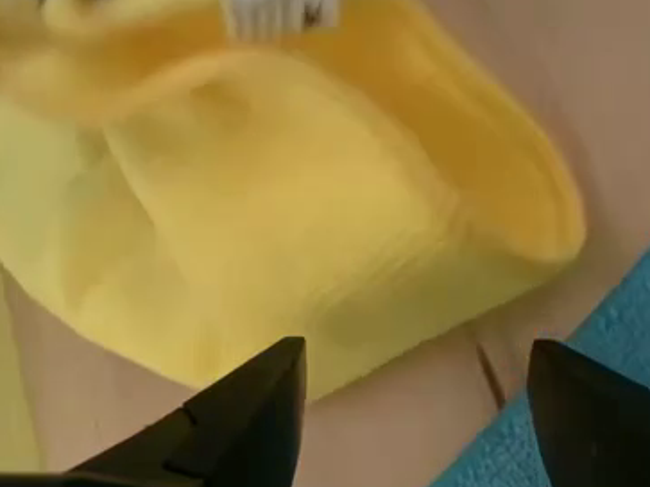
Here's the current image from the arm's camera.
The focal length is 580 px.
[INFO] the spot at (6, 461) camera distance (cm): 27.5
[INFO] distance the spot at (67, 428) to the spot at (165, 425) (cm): 20.6
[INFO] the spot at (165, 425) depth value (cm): 7.1
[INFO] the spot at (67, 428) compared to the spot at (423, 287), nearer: spot at (423, 287)
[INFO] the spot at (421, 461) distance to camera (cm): 12.9
